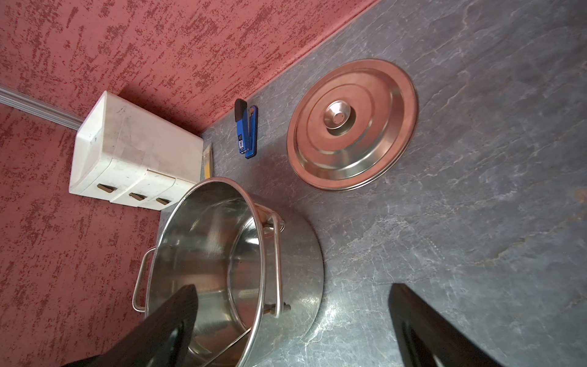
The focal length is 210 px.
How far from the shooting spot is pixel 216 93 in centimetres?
66.0

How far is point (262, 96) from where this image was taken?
60.3cm

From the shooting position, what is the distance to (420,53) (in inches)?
14.22

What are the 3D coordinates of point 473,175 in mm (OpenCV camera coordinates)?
(245, -5, 273)

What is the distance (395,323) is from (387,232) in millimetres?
247

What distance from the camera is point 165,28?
1.583ft

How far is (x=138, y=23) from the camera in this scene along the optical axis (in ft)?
1.53

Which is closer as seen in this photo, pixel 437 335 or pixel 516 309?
pixel 437 335

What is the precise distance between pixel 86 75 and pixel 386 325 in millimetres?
871

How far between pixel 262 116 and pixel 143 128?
0.33 meters

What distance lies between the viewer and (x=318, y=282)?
1.091 feet

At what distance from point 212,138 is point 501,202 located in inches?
28.15

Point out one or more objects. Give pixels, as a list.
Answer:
- spoon (231, 344)

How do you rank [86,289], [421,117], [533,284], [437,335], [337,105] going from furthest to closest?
[86,289] > [337,105] > [421,117] > [533,284] > [437,335]

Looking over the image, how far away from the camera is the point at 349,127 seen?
0.38 metres

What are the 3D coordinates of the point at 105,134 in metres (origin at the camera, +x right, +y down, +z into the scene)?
(-0.447, -0.101, 0.498)

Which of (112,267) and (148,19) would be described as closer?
(148,19)

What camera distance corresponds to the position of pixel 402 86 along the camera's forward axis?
1.175ft
